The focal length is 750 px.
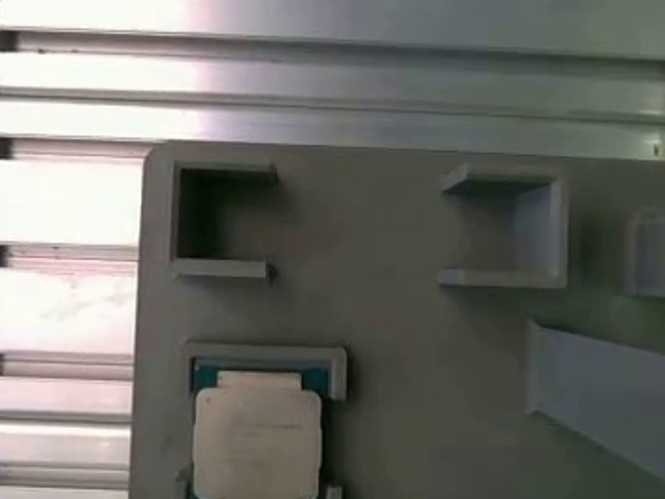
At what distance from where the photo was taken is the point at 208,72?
0.28 m

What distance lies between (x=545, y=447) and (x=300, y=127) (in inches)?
5.79

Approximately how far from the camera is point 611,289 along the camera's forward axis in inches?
10.88

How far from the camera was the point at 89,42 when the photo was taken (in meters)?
0.28

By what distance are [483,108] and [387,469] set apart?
0.451ft

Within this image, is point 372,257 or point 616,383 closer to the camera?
point 616,383

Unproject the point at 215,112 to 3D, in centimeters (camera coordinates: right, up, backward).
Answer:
(-4.3, 5.1, -27.6)

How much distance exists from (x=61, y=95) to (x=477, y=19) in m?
0.16

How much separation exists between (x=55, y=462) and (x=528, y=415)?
0.17 metres

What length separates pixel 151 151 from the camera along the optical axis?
0.27 metres

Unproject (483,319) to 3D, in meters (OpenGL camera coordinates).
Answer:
(0.054, -0.025, -0.273)

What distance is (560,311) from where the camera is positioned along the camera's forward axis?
27.5cm

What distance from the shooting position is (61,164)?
27.2 centimetres

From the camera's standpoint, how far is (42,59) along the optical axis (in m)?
0.27

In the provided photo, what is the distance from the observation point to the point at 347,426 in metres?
0.27

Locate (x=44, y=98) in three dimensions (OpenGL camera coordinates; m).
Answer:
(-0.107, 0.056, -0.274)

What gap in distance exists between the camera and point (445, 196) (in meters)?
0.27

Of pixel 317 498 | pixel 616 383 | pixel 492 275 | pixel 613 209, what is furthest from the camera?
pixel 613 209

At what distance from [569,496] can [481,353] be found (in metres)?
0.06

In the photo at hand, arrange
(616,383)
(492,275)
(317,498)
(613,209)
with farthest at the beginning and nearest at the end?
(613,209) > (317,498) > (492,275) > (616,383)

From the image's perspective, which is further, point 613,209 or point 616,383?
point 613,209

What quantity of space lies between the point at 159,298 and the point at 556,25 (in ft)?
0.59

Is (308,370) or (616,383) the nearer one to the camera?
(616,383)
